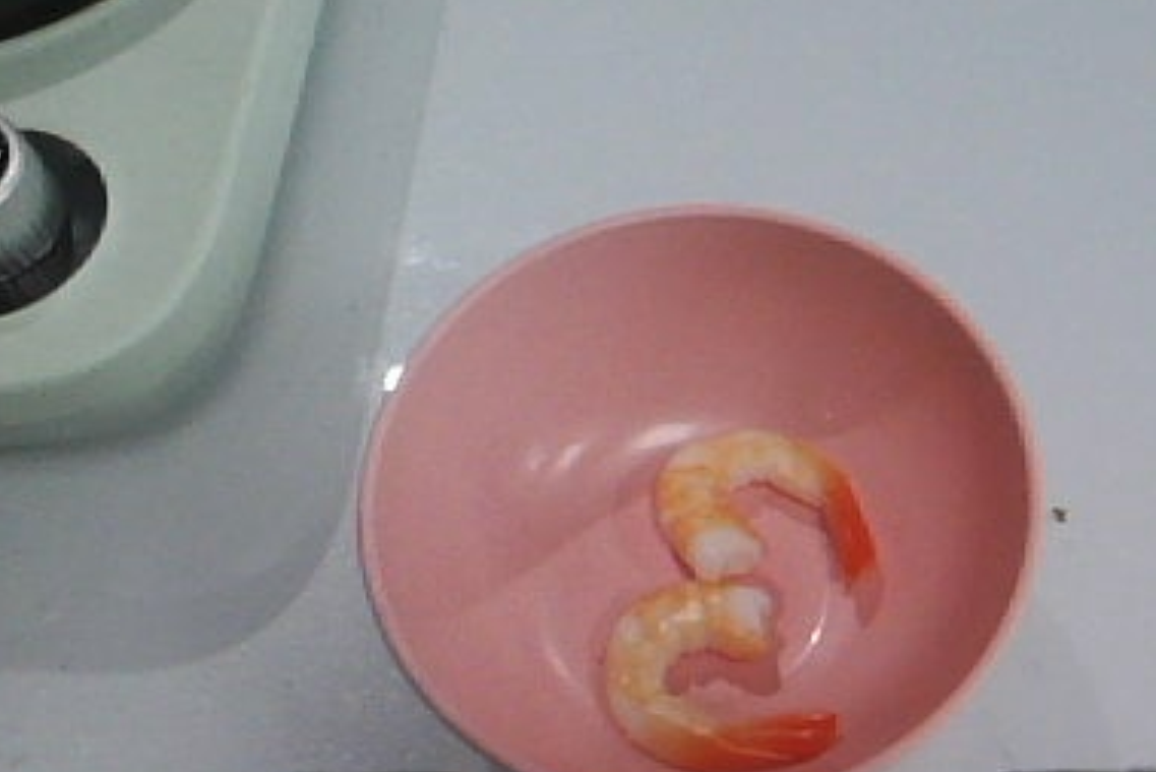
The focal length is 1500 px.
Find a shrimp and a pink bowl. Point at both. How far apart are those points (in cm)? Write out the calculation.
Shrimp: at (687, 617), depth ≈ 32.9 cm
Pink bowl: at (660, 328), depth ≈ 34.0 cm
Difference across the image ≈ 6.5 cm
Depth difference = 34.0 - 32.9 = 1.1 cm
Straight-line distance = sqrt(difference across the image^2 + depth difference^2) = sqrt(6.5^2 + 1.1^2) = 6.6 cm
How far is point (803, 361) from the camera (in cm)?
34.0
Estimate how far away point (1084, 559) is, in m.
0.349
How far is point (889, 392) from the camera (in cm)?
33.0
